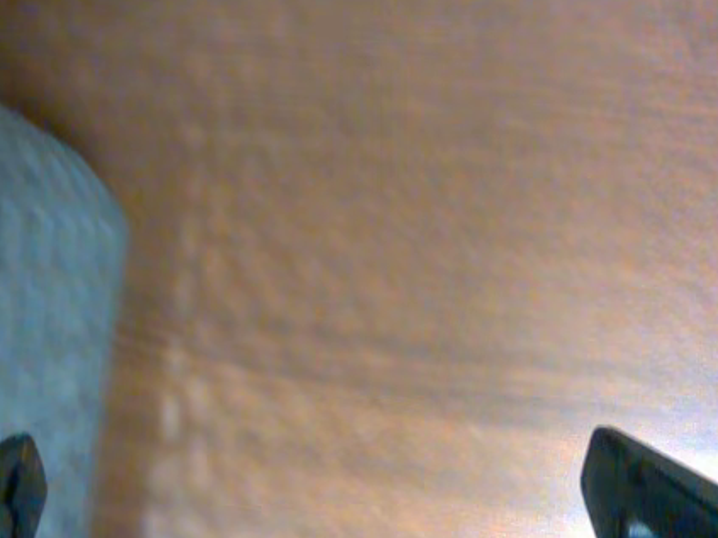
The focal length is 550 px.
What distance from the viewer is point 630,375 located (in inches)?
12.91

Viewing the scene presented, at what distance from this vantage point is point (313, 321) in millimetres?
338

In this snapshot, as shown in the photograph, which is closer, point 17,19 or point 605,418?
point 605,418

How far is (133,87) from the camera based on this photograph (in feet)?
1.135

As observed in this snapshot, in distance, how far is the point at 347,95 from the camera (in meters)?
0.339

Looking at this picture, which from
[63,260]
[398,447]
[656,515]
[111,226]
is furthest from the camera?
[398,447]

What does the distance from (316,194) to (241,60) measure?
9.8 cm

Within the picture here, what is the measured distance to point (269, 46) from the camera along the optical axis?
13.45 inches

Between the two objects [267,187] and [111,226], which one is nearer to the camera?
[111,226]

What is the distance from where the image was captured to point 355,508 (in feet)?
1.102

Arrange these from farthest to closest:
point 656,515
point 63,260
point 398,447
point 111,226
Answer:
point 398,447 > point 111,226 > point 63,260 > point 656,515

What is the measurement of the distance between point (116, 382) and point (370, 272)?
17.8 cm

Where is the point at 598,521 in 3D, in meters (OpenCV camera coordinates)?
(0.039, 0.041, 0.093)

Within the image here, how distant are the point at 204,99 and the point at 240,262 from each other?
0.106 metres

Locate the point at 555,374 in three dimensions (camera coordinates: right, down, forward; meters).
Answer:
(0.114, 0.061, 0.330)

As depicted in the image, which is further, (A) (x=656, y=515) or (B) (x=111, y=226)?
(B) (x=111, y=226)

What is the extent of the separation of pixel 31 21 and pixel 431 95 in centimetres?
27.0

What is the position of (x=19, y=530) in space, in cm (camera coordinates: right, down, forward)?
(-5.5, 4.2, 8.5)

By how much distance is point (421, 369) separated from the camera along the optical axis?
33.5 centimetres

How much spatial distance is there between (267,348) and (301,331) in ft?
0.079

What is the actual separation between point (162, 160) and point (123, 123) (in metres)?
0.037

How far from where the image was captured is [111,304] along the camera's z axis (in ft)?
1.064

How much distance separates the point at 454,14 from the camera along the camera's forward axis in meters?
0.336
